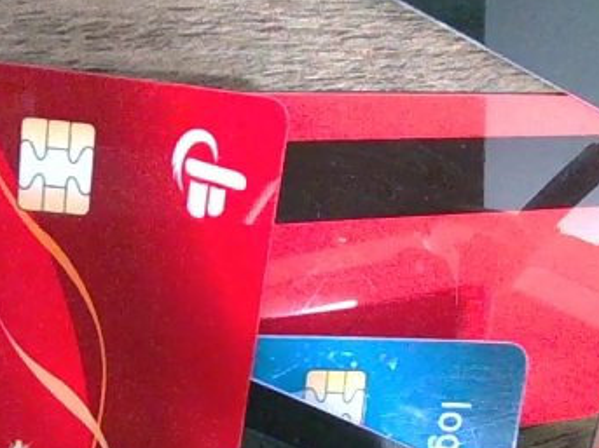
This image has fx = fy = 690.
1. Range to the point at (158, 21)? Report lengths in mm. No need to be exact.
approximately 80 mm
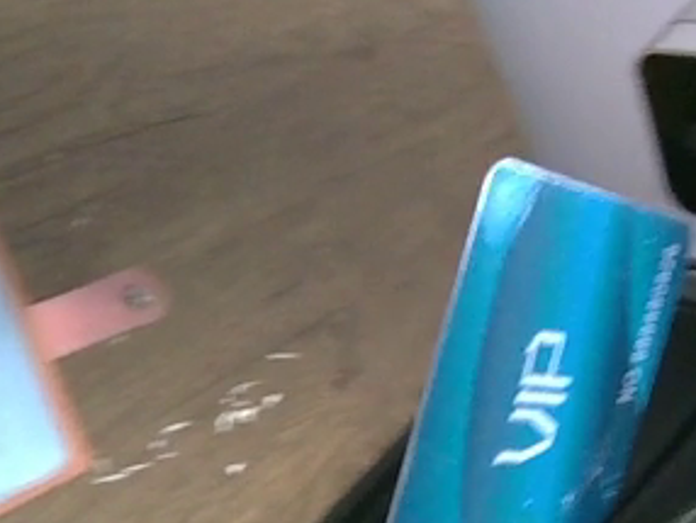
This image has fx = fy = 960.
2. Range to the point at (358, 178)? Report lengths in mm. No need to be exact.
approximately 543 mm
